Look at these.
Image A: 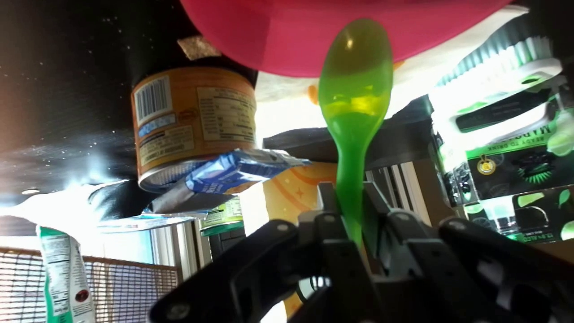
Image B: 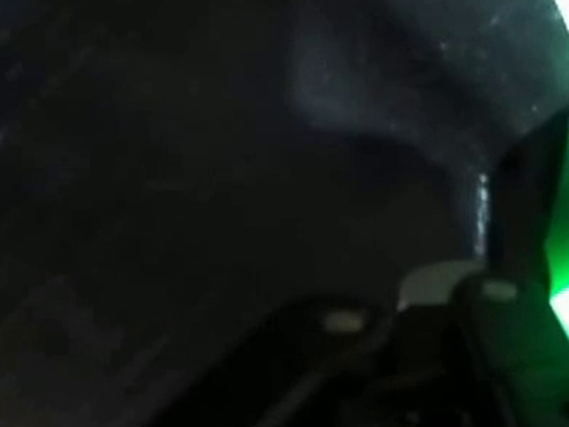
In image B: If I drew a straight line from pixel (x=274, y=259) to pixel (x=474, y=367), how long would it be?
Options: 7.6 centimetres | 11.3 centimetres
7.6 centimetres
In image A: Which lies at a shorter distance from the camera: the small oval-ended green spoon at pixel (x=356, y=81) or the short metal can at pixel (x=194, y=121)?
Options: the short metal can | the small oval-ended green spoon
the small oval-ended green spoon
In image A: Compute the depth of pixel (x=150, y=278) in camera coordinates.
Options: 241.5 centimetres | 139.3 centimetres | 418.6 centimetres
139.3 centimetres
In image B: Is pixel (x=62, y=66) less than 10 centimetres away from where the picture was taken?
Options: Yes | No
No
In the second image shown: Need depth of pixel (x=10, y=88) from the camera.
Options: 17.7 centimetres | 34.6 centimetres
17.7 centimetres
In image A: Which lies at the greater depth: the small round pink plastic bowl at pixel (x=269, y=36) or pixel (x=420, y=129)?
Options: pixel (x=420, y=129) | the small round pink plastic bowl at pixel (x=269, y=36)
pixel (x=420, y=129)
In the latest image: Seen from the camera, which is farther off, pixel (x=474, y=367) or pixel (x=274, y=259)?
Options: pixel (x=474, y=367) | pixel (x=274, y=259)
pixel (x=274, y=259)
